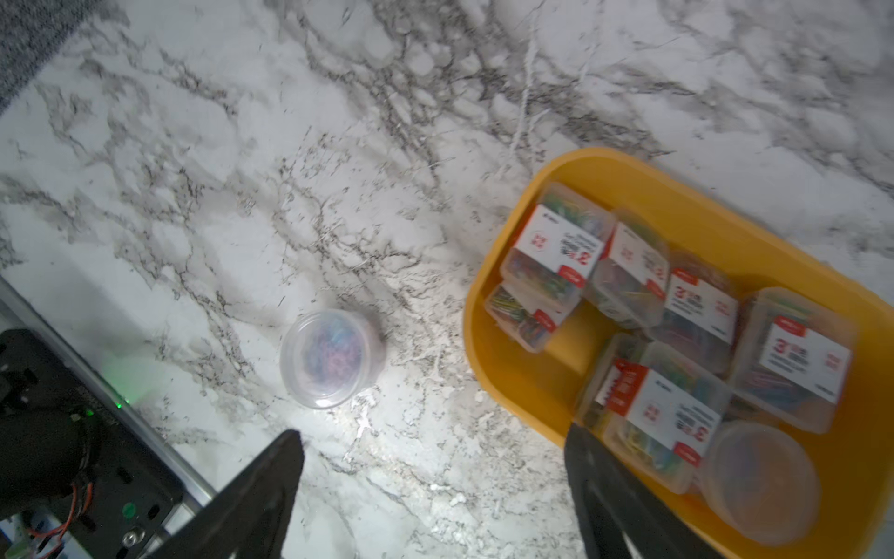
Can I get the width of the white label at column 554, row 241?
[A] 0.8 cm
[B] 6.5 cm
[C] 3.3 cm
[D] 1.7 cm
C
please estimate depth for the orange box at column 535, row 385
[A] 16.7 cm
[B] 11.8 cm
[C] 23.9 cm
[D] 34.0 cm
C
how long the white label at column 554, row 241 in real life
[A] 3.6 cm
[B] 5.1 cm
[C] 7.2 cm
B
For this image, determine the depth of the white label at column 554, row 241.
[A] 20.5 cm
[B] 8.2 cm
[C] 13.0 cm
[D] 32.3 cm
A
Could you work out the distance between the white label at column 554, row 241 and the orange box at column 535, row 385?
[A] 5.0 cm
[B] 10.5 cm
B
